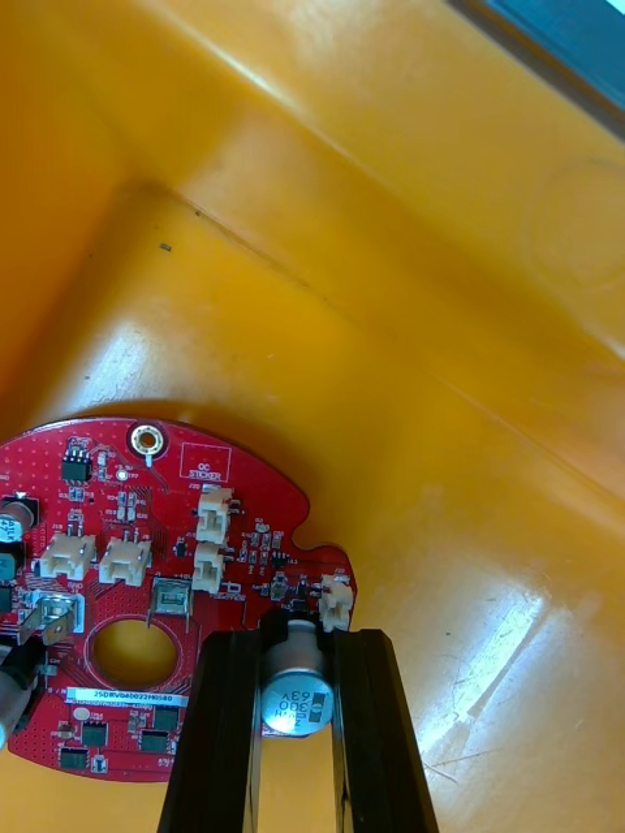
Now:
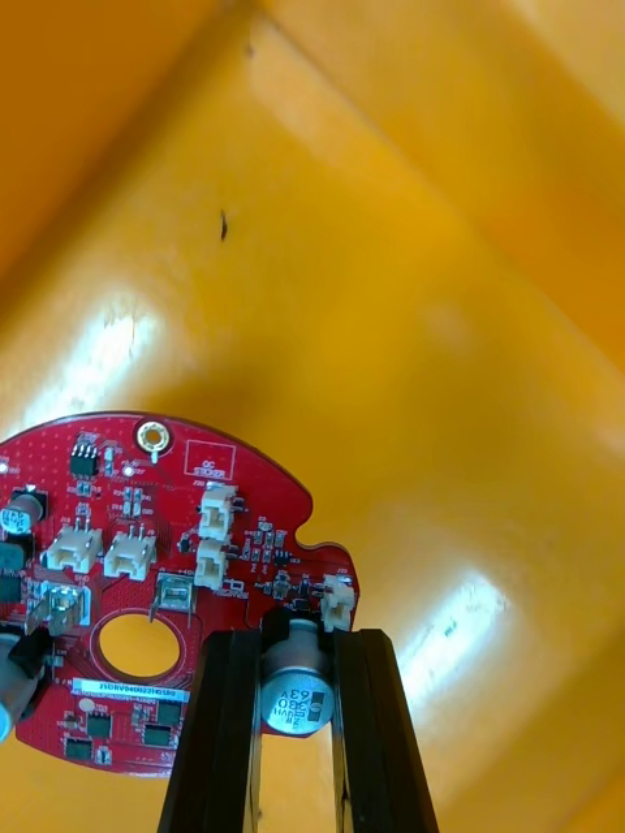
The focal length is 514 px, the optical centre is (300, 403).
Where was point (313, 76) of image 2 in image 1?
[228, 246]
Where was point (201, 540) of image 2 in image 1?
moved
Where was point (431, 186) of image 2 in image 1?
[405, 354]
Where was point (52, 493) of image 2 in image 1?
moved
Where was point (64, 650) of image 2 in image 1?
moved
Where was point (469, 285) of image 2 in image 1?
[474, 465]
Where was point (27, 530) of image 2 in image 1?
moved
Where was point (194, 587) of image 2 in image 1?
moved
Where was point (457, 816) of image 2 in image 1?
out of view
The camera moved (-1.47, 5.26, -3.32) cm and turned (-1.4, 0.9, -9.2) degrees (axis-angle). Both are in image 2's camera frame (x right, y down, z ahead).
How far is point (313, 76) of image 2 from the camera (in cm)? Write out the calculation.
Same point in image 1: (228, 246)
Lens distortion: small
Corrected for the turn = (228, 246) rotated by (1.4, -0.9, 9.2) degrees = (246, 222)
Shift in y = 222 - 76 = 146 px
Pixels from centre = 222 - 403 = -181 px
Depth = (focal length × move down - pixels from centre × move ahead) / shift = (514 × 5.26 - (-181) × (-3.32)) / 146 = (2703.64 - 600.92) / 146 = 2102.72 / 146 = 14.4 cm
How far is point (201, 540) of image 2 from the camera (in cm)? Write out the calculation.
Same point in image 1: it moved, so can't triangulate
Estimated depth ≈ 10.8 cm
